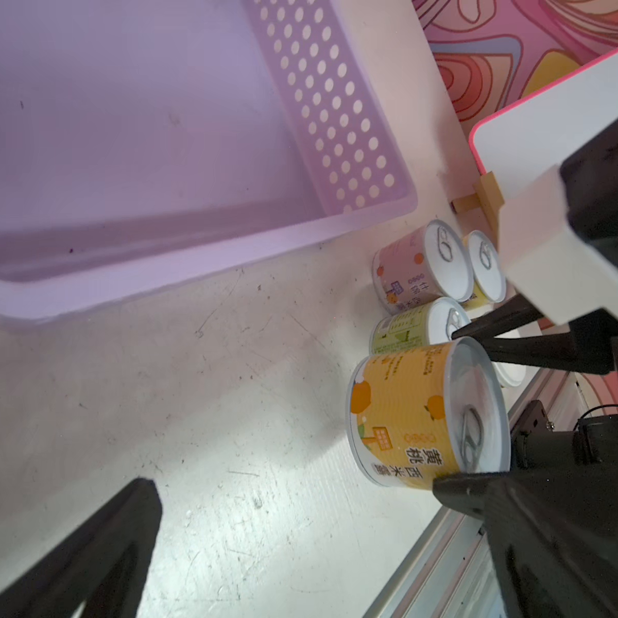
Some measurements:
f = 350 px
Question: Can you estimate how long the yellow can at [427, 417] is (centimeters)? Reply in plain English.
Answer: Taking its longest dimension, the yellow can at [427, 417] measures about 9.6cm.

